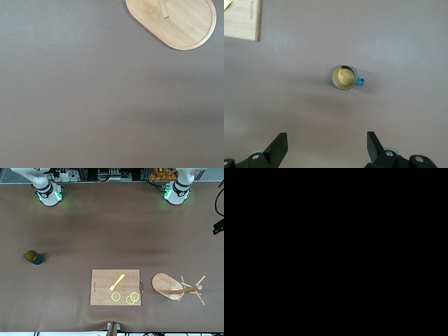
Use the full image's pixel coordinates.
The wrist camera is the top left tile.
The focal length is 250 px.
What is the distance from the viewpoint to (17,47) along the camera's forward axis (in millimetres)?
580

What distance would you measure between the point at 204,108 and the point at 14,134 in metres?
0.471

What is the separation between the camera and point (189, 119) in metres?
0.601

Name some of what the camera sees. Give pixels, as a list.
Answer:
- rack (170, 3)

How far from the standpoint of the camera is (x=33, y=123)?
606 mm

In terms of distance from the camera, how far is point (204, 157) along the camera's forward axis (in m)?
0.615

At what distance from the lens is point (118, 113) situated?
60.0 centimetres

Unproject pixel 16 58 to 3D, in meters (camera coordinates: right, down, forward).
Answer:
(-0.226, -0.058, 0.584)

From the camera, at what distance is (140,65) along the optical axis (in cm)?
58.3

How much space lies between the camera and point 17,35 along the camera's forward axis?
0.576m

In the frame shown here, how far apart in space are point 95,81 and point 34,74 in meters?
0.147

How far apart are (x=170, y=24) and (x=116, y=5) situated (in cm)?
12.9

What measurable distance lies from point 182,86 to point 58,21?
327 mm

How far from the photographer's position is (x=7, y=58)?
1.914ft

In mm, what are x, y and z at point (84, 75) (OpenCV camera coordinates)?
(-65, -19, 588)
